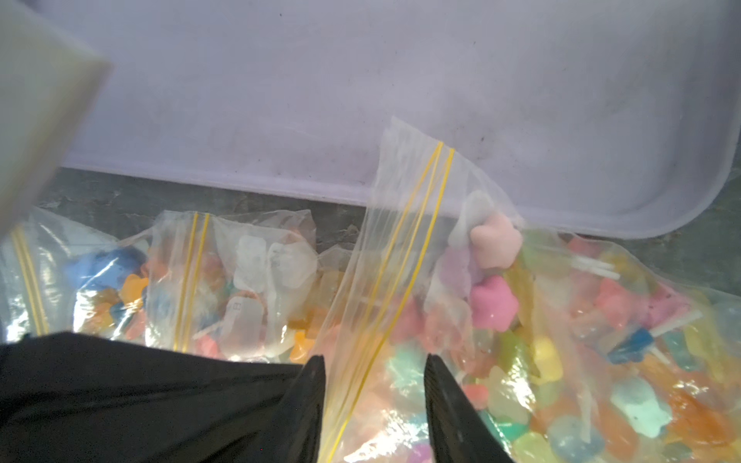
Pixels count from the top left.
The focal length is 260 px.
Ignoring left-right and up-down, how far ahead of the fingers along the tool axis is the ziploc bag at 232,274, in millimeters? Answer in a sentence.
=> Depth-wise, along the approach, the ziploc bag at 232,274 lies in front of the fingers by 47 mm.
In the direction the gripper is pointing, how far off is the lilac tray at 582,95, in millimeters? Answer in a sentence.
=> Along the tool axis, the lilac tray at 582,95 sits beyond the tool tip by 76 mm.
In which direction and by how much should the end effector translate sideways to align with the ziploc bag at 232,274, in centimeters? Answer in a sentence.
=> Centering the tool tip on the ziploc bag at 232,274 calls for a sideways translation of 7.2 cm left.
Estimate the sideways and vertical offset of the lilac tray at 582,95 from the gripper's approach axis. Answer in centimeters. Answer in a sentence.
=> The in-plane displacement from the gripper axis to the lilac tray at 582,95 amounts to 10.1 cm right and 8.5 cm up.
